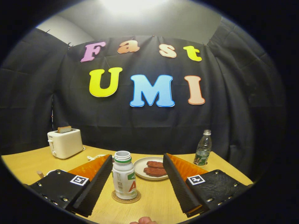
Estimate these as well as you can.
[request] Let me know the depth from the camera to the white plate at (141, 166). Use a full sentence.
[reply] Measured from the camera, the white plate at (141, 166) is 41.5 centimetres away.
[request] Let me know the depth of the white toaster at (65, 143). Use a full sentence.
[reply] Measured from the camera, the white toaster at (65, 143) is 37.5 centimetres away.
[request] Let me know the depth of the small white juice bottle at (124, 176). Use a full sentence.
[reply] Measured from the camera, the small white juice bottle at (124, 176) is 17.0 centimetres away.
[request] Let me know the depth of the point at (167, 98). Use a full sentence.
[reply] Measured from the camera, the point at (167, 98) is 79.7 centimetres away.
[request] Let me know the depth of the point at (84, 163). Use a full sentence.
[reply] Measured from the camera, the point at (84, 163) is 37.7 centimetres away.
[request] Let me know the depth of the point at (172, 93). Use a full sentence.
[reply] Measured from the camera, the point at (172, 93) is 80.5 centimetres away.
